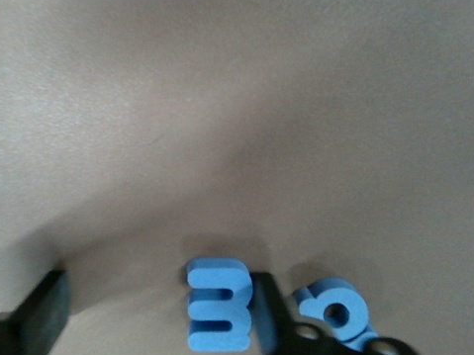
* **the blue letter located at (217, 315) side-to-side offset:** 2 centimetres to the right
